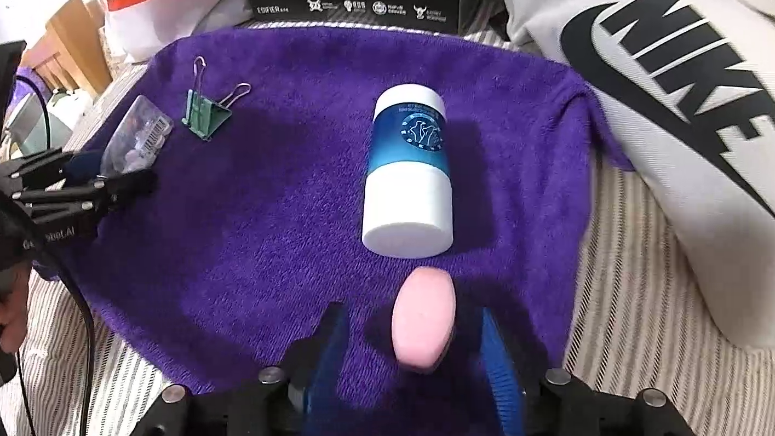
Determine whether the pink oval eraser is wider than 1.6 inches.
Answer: no
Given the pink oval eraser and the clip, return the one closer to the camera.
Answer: the pink oval eraser
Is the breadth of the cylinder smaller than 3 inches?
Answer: yes
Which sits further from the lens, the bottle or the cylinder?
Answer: the bottle
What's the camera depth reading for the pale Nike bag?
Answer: 3.9 inches
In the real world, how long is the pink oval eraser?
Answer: 1.3 inches
